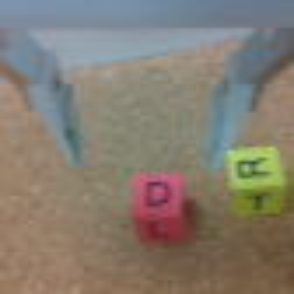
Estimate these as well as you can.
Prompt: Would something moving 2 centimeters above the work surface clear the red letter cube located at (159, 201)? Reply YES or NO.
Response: NO.

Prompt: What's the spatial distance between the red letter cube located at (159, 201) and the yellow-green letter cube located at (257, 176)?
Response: 6.7 centimeters.

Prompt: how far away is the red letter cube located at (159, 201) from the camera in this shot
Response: 24.3 centimeters.

